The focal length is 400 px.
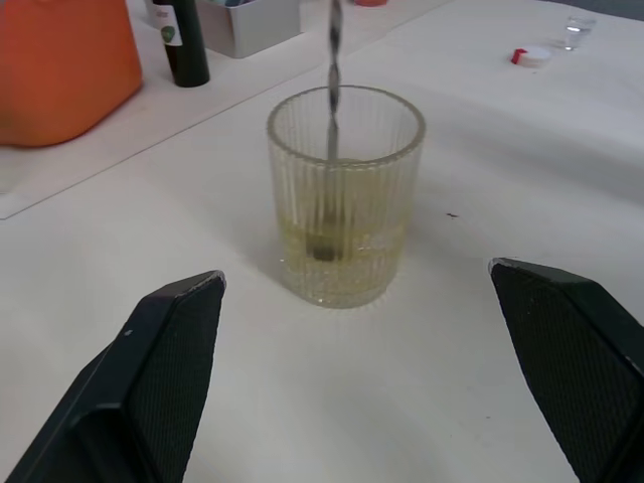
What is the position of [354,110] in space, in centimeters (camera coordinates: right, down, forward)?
(1.7, -6.7, 20.2)

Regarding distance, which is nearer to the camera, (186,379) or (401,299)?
(186,379)

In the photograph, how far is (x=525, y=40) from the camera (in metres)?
0.477

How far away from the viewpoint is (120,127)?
35.0 centimetres

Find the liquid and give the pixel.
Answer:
(324, 245)

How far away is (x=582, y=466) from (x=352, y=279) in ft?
0.456

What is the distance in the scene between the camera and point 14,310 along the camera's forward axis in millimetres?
215

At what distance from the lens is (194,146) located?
32.9 centimetres

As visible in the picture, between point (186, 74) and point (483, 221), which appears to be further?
point (186, 74)

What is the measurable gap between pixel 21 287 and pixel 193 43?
25.9 cm

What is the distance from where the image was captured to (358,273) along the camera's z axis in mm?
201

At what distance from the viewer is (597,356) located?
64mm

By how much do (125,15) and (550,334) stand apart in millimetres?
403

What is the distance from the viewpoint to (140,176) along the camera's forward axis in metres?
0.301

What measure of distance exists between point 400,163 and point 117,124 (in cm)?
29.4

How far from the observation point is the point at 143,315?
0.070 m

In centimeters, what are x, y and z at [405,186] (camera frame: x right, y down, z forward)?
(4.0, -2.6, 18.8)

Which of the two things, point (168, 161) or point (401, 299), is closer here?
point (401, 299)
